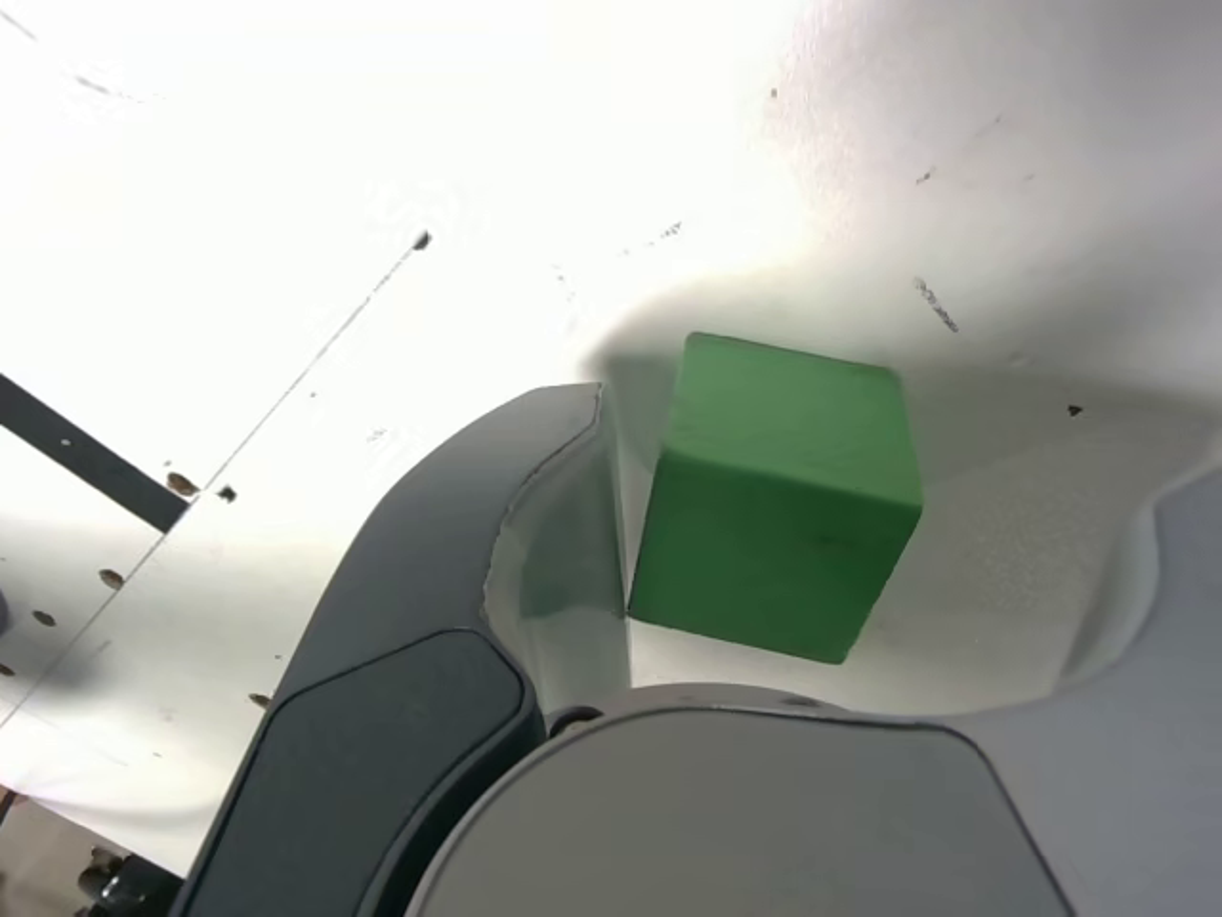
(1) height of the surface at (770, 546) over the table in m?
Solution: Its height is 0.043 metres.
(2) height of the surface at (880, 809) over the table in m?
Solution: Its height is 0.099 metres.
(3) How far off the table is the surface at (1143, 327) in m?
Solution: It's 0.000 metres up.
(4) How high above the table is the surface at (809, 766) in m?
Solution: Its height is 0.096 metres.
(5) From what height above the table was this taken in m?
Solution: The camera is at 0.128 metres.
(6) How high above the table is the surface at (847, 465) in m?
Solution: It's 0.035 metres up.
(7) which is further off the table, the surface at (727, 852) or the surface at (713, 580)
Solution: The surface at (727, 852) is higher.
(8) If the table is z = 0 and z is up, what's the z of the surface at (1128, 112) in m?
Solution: It's 0.000 metres up.
